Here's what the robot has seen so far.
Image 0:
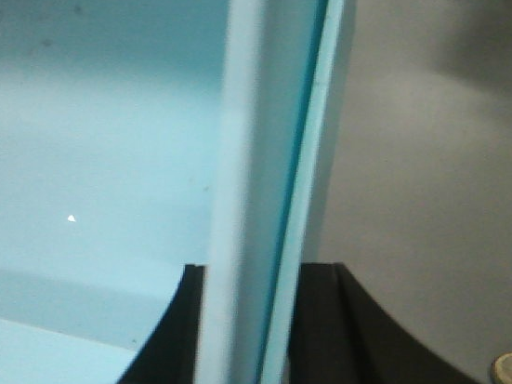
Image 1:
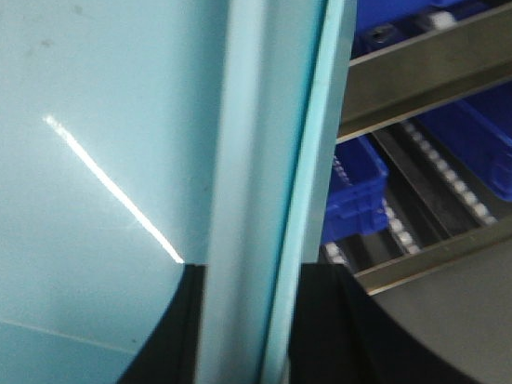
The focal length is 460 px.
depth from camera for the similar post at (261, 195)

8.4 cm

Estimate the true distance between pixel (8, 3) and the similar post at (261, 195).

15.6 cm

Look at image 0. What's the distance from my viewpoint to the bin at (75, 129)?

20.9 cm

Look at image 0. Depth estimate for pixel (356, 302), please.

9.5 cm

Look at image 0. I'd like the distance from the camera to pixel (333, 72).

11.8 cm

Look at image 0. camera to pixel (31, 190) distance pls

21.6 cm

